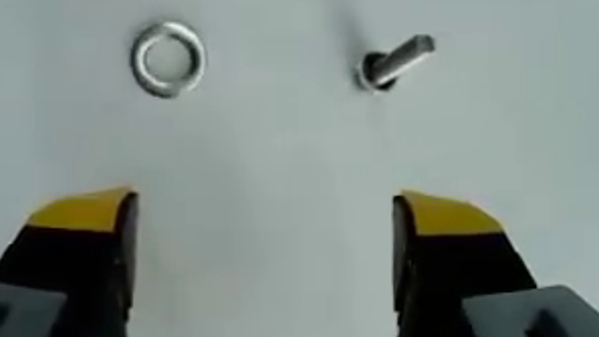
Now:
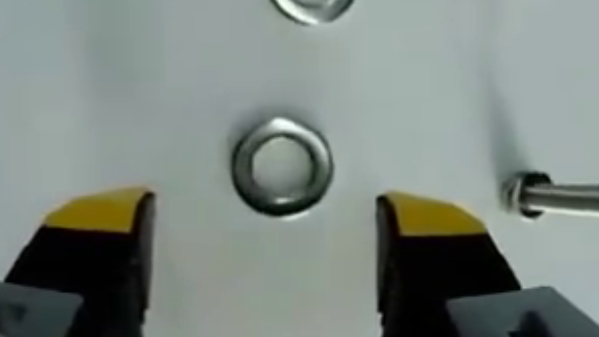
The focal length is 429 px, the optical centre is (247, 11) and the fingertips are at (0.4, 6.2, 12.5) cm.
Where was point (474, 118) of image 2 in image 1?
[320, 15]
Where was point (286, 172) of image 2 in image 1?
[172, 63]
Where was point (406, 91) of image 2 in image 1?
out of view
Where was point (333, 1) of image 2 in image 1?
out of view
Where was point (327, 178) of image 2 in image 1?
[203, 65]
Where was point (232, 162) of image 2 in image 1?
[131, 59]
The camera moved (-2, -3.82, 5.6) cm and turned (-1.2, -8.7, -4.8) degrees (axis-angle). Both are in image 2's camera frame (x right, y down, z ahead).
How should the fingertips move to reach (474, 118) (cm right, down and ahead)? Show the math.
In image 1: (320, 15)
Lens distortion: too large to triangulate
Estimated depth ≈ 14.4 cm
Right of the camera ≈ 8.7 cm
Down from the camera ≈ 4.1 cm
From the fingertips = (right, down, depth) − fingertips = (8.7, 4.1, 14.4) − (0.4, 6.2, 12.5) = (8.3, -2.1, 1.9) cm
Between the fingers? no
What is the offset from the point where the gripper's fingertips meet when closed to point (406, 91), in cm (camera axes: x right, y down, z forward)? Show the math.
In image 1: out of view, so can't triangulate
Estimated depth ≈ 14.9 cm
Right of the camera ≈ 5.9 cm
Down from the camera ≈ 3.0 cm
From the fingertips = (right, down, depth) − fingertips = (5.9, 3.0, 14.9) − (0.4, 6.2, 12.5) = (5.5, -3.2, 2.4) cm
Between the fingers? no
